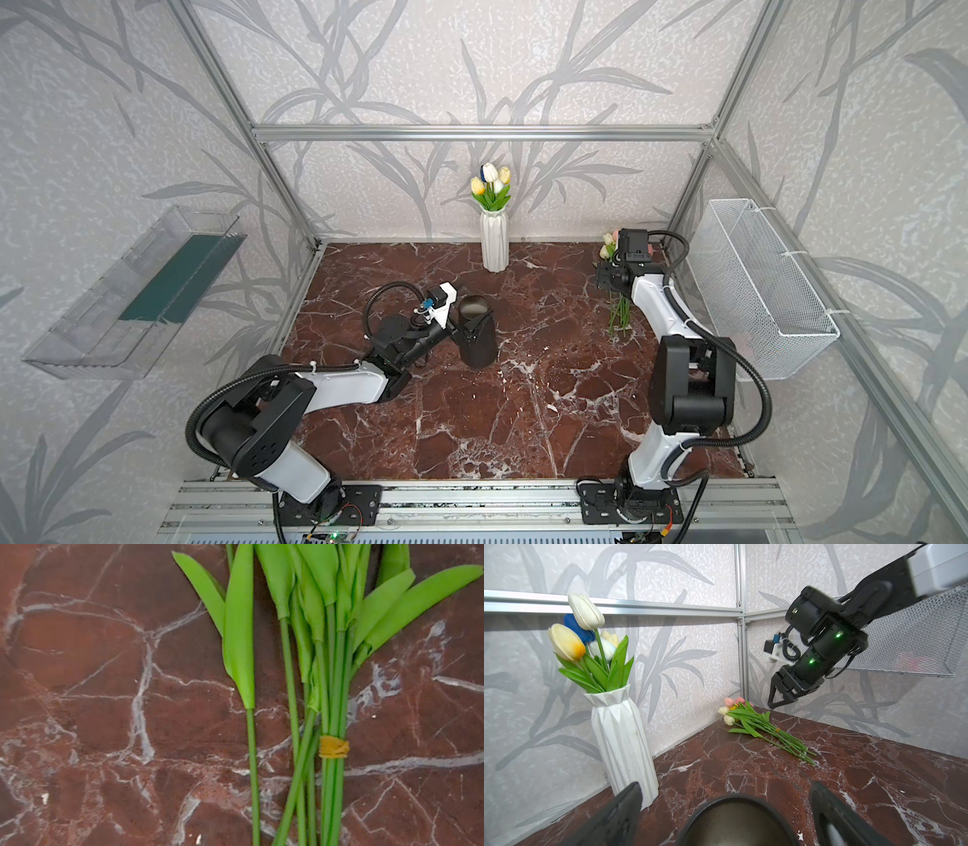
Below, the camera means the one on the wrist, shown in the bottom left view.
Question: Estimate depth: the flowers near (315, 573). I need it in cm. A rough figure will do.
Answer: 23

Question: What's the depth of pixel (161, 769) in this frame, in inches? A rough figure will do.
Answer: 9

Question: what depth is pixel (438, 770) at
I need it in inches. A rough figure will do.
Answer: 10

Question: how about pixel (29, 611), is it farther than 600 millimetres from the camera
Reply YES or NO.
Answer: NO

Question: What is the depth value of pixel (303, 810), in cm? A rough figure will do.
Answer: 23

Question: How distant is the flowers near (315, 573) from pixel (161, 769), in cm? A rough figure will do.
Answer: 15

